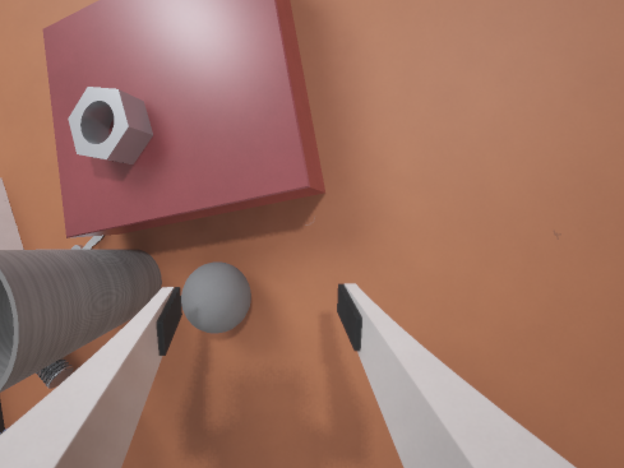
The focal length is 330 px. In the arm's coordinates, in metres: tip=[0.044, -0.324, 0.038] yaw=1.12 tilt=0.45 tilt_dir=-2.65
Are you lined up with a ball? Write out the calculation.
Ball: pixel (216, 297)
Going straight down, the gripper lands at: (297, 273)
Error right in the picture ≈ -0.037 m
Error up in the picture ≈ -0.009 m
Picture right, in the arm's axes = (cos(yaw), sin(yaw)) = (cos(1.12), sin(1.12)) = (0.436, 0.900)
Picture up, in the arm's axes = (-sin(yaw), cos(yaw)) = (-0.900, 0.436)
Move = error right * picture right + error up * picture up = -0.037 * (0.436, 0.900) + (-0.009) * (-0.900, 0.436) = (-0.008, -0.037) m
New position = tip + move = (0.044, -0.324) + (-0.008, -0.037) = (0.036, -0.361) m
Length of the move = sqrt((-0.008)^2 + (-0.037)^2) = 0.038 m
Lined up (within 0.02 m)? 0.038 >= 0.02, so no
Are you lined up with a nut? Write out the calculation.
Nut: pixel (98, 123)
Going straight down, the gripper lands at: (297, 273)
Error right in the picture ≈ -0.107 m
Error up in the picture ≈ 0.094 m
Picture right, in the arm's axes = (cos(yaw), sin(yaw)) = (cos(1.12), sin(1.12)) = (0.436, 0.900)
Picture up, in the arm's axes = (-sin(yaw), cos(yaw)) = (-0.900, 0.436)
Move = error right * picture right + error up * picture up = -0.107 * (0.436, 0.900) + 0.094 * (-0.900, 0.436) = (-0.131, -0.055) m
New position = tip + move = (0.044, -0.324) + (-0.131, -0.055) = (-0.087, -0.379) m
Length of the move = sqrt((-0.131)^2 + (-0.055)^2) = 0.142 m
Lined up (within 0.02 m)? 0.142 >= 0.02, so no
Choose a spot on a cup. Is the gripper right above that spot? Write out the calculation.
Cup: pixel (42, 309)
Going straight down, the gripper lands at: (297, 273)
Error right in the picture ≈ -0.095 m
Error up in the picture ≈ -0.005 m
Picture right, in the arm's axes = (cos(yaw), sin(yaw)) = (cos(1.12), sin(1.12)) = (0.436, 0.900)
Picture up, in the arm's axes = (-sin(yaw), cos(yaw)) = (-0.900, 0.436)
Move = error right * picture right + error up * picture up = -0.095 * (0.436, 0.900) + (-0.005) * (-0.900, 0.436) = (-0.037, -0.088) m
New position = tip + move = (0.044, -0.324) + (-0.037, -0.088) = (0.007, -0.412) m
Length of the move = sqrt((-0.037)^2 + (-0.088)^2) = 0.095 m
Lined up (within 0.02 m)? 0.095 >= 0.02, so no
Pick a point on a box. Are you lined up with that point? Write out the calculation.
Box: pixel (190, 91)
Going straight down, the gripper lands at: (297, 273)
Error right in the picture ≈ -0.048 m
Error up in the picture ≈ 0.108 m
Picture right, in the arm's axes = (cos(yaw), sin(yaw)) = (cos(1.12), sin(1.12)) = (0.436, 0.900)
Picture up, in the arm's axes = (-sin(yaw), cos(yaw)) = (-0.900, 0.436)
Move = error right * picture right + error up * picture up = -0.048 * (0.436, 0.900) + 0.108 * (-0.900, 0.436) = (-0.118, 0.004) m
New position = tip + move = (0.044, -0.324) + (-0.118, 0.004) = (-0.074, -0.320) m
Length of the move = sqrt((-0.118)^2 + 0.004^2) = 0.118 m
Lined up (within 0.02 m)? 0.118 >= 0.02, so no
